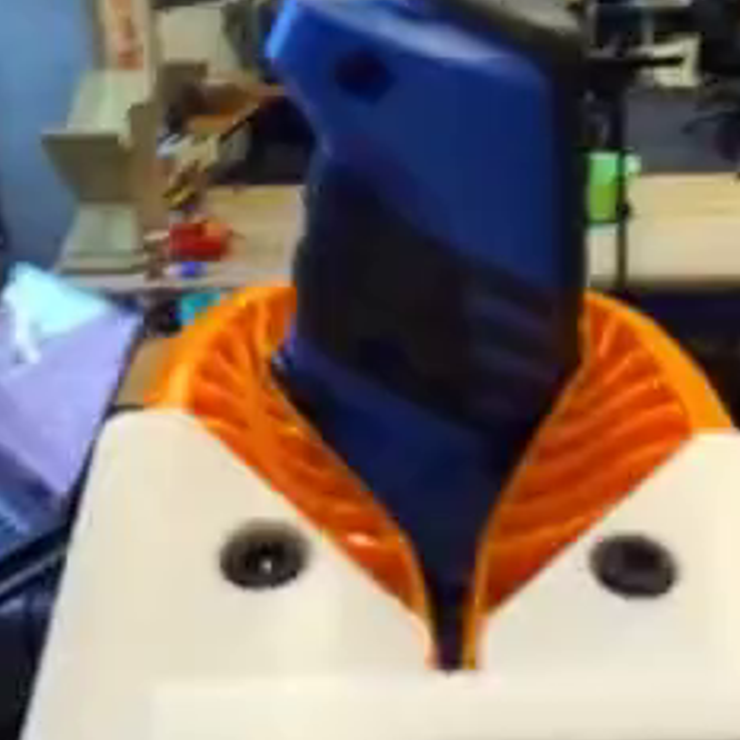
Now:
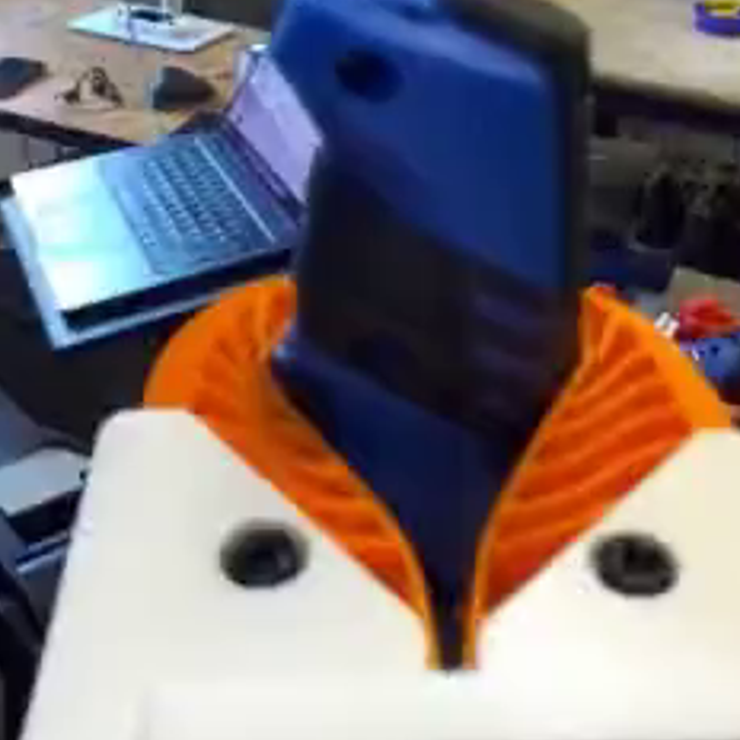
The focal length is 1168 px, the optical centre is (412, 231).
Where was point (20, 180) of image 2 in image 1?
out of view
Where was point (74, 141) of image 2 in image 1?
out of view
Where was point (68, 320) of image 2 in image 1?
out of view
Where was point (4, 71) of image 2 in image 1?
out of view
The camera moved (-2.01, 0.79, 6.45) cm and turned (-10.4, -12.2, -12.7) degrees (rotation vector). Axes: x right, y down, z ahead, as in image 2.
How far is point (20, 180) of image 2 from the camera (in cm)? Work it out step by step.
Same point in image 1: out of view, so can't triangulate
Depth by eye ≈ 125.5 cm
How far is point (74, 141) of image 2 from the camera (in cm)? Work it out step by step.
Same point in image 1: out of view, so can't triangulate
Depth by eye ≈ 164.8 cm
